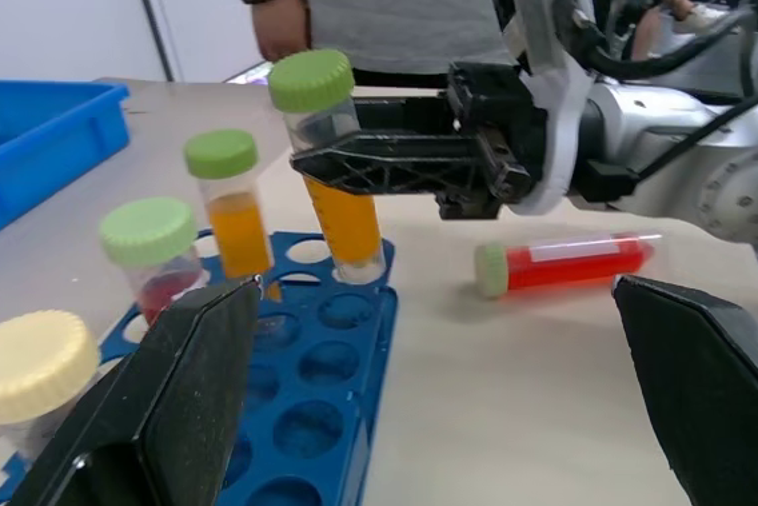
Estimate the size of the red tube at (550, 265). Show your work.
Actual span ≈ 10.9 cm
Opposite edges: (475, 271), (648, 259)
Span in the image = √((648 - 475)² + (271 - 259)²) = 173 px
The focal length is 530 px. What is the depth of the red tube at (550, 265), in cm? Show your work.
Distance = focal length × actual span / span in the image = 530 × 10.9 / 173 = 33.4 cm
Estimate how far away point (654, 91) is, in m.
0.247
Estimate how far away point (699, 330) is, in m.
0.075
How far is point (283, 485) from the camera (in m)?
0.193
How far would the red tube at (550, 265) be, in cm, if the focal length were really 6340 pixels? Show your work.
Distance = focal length × actual span / span in the image = 6340 × 10.9 / 173 = 399.5 cm
